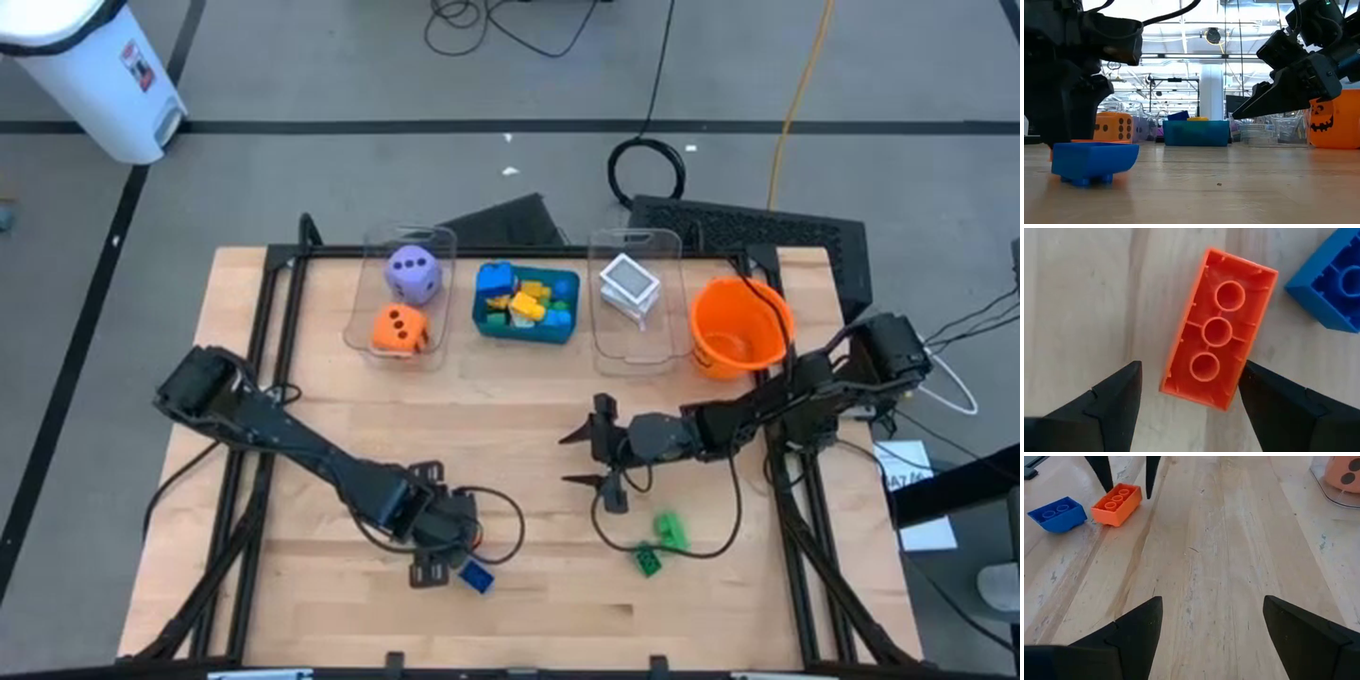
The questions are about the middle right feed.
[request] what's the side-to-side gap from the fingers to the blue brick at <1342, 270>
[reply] Right: 6.3 centimetres.
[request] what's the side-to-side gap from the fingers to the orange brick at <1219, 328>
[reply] Right: 1.2 centimetres.
